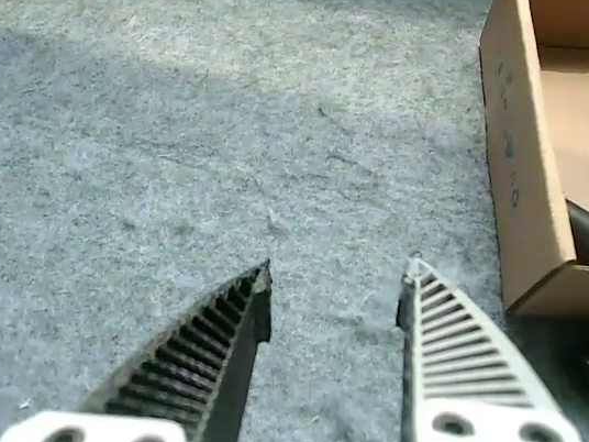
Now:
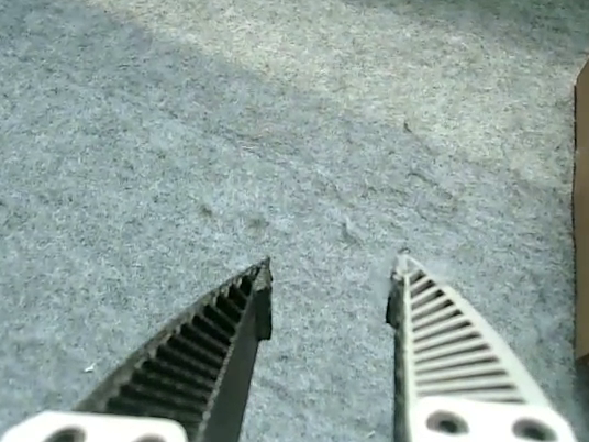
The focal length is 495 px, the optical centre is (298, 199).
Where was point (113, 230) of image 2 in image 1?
[35, 260]
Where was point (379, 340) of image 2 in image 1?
[315, 325]
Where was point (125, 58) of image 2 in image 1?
[30, 84]
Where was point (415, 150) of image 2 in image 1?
[332, 132]
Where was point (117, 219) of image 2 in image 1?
[37, 248]
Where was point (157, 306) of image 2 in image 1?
[89, 329]
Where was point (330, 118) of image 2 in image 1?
[244, 113]
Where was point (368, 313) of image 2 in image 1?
[301, 301]
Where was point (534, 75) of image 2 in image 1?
[440, 42]
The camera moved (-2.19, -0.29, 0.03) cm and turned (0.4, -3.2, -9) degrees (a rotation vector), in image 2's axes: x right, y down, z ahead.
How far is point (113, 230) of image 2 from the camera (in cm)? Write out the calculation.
Same point in image 1: (35, 260)
Lens distortion: small
Without the rotation = (35, 260) rotated by (-0.4, 3.2, 9) degrees = (63, 223)
Parallax in x = 63 - 113 = -50 px
Pixels from centre = 63 - 298 = -235 px
Depth = (focal length * move right - pixels from centre * move ahead) / parallax = (495 * (-2.19) - (-235) * 0.03) / (-50) = (-1084.05 - (-7.05)) / (-50) = -1077 / (-50) = 21.5 cm
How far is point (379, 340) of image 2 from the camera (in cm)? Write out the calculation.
Same point in image 1: (315, 325)
Lens distortion: small
Without the rotation = (315, 325) rotated by (-0.4, 3.2, 9) degrees = (322, 332)
Parallax in x = 322 - 379 = -57 px
Pixels from centre = 322 - 298 = 24 px
Depth = (focal length * move right - pixels from centre * move ahead) / parallax = (495 * (-2.19) - 24 * 0.03) / (-57) = (-1084.05 - 0.72) / (-57) = -1084.77 / (-57) = 19.0 cm
